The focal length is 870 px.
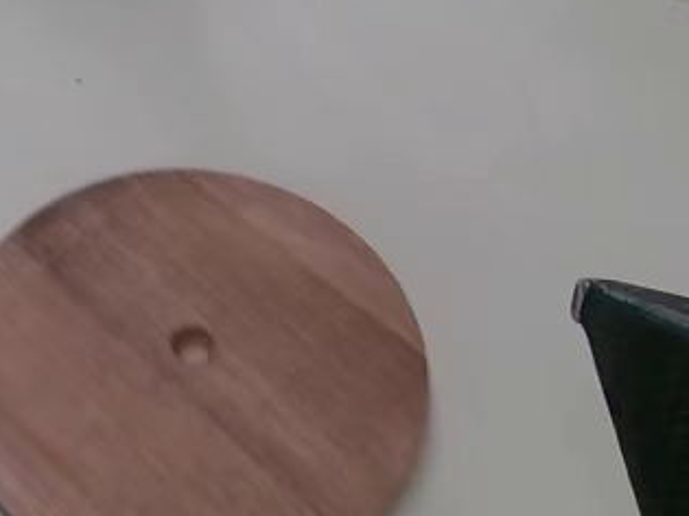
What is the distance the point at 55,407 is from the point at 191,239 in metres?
0.072

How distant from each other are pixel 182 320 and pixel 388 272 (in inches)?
2.75

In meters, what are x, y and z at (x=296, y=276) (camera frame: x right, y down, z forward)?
(-0.015, 0.006, 0.278)

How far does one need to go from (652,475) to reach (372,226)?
0.729 ft

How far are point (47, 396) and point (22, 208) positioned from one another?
0.260 feet

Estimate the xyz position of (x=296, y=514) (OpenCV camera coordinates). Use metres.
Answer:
(-0.013, 0.068, 0.233)

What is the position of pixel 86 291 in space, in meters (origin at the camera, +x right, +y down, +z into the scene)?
(-0.078, 0.010, 0.256)

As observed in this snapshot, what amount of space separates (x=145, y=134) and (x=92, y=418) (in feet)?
0.403

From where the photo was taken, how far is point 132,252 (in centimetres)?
26.9

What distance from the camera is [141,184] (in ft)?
0.937

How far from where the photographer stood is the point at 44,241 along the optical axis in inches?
10.37

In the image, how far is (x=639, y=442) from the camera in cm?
9.6

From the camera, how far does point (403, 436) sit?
0.832 feet

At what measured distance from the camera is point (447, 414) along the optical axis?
0.897 feet

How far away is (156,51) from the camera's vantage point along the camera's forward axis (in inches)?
13.55

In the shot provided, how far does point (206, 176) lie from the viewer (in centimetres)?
29.5

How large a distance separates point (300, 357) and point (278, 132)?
4.12 inches

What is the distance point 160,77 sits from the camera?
33.6cm
